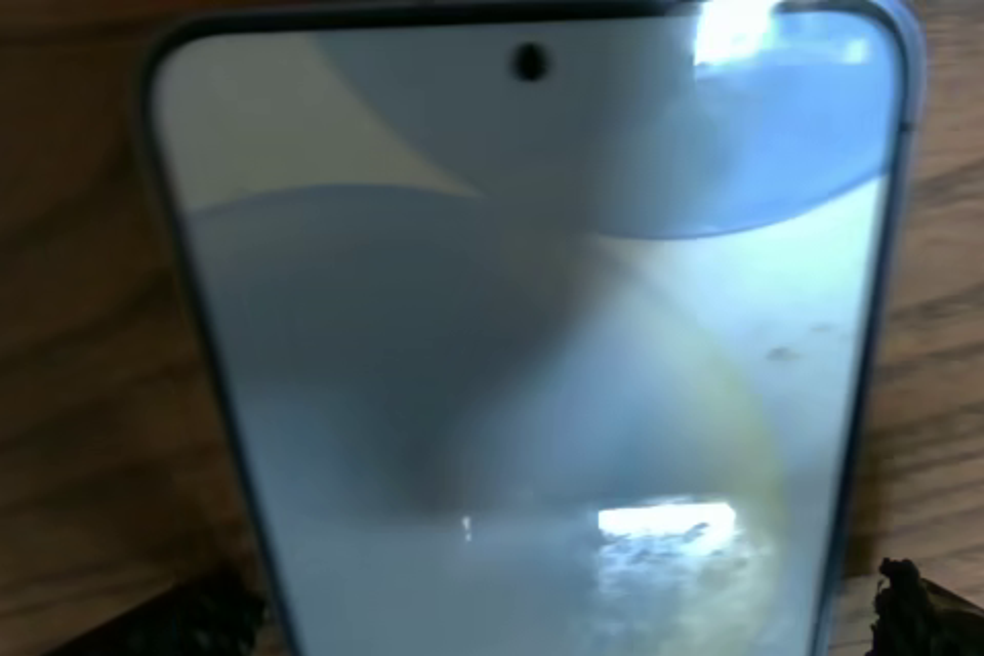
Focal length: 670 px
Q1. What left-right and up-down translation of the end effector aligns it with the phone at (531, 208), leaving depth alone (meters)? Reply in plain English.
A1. 0.003 meters left and 0.056 meters up in the gripper's frame.

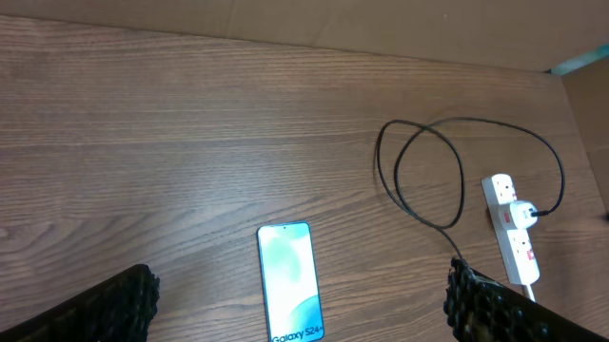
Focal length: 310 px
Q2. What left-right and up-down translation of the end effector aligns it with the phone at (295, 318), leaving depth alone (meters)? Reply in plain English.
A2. 0.013 meters left and 0.282 meters down in the gripper's frame.

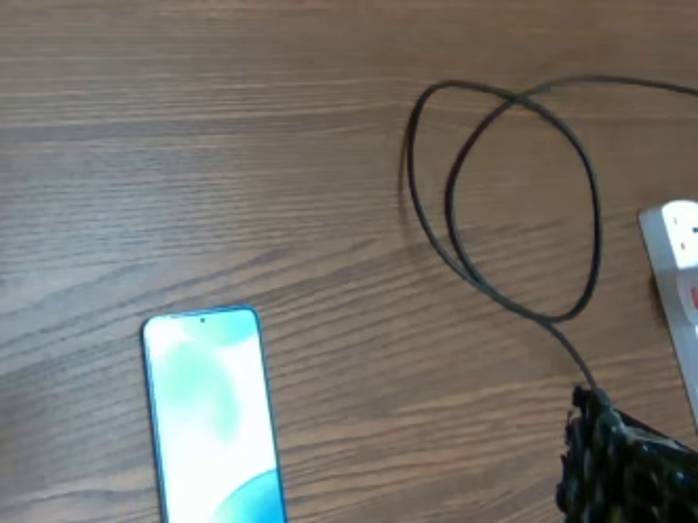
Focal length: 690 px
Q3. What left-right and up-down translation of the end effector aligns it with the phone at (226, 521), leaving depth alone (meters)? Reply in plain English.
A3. 0.013 meters left and 0.282 meters down in the gripper's frame.

